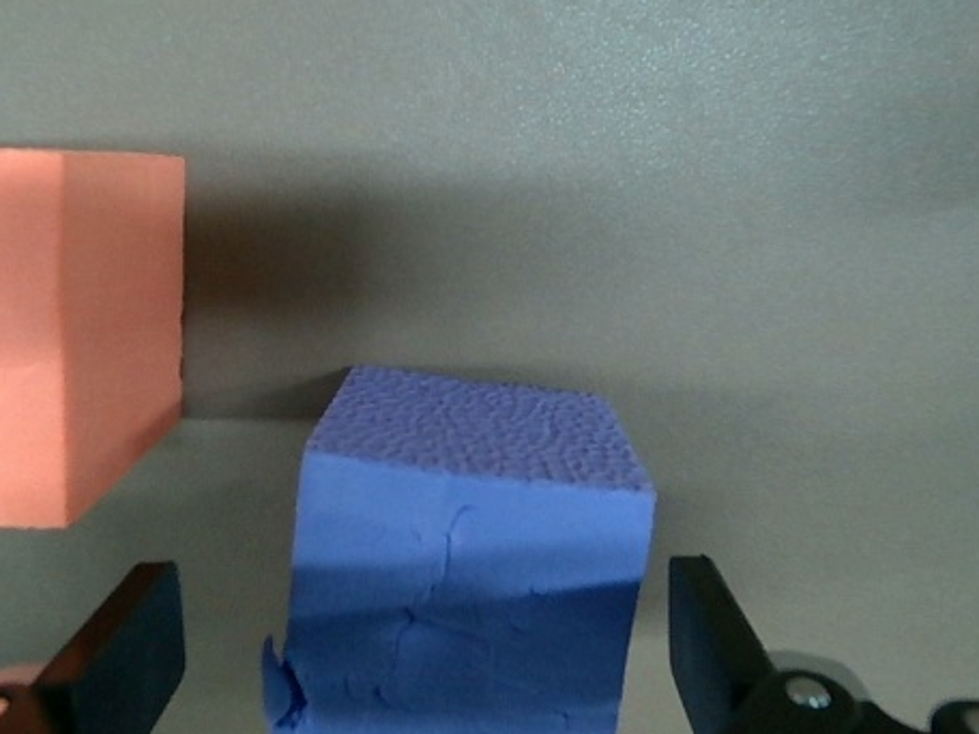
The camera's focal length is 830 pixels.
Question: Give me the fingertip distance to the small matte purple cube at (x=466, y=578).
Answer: 3 cm

